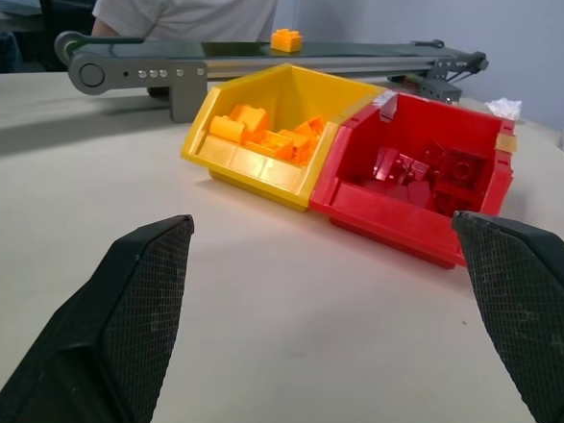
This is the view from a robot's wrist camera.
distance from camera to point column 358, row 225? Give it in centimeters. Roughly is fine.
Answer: 27 cm
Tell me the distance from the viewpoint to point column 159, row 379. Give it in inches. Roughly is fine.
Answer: 3 in
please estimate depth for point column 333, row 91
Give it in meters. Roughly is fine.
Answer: 0.38 m
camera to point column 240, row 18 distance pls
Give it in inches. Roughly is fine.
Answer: 39 in
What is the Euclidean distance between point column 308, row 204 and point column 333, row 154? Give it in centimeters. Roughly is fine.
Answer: 4 cm
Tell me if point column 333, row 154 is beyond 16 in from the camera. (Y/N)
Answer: N
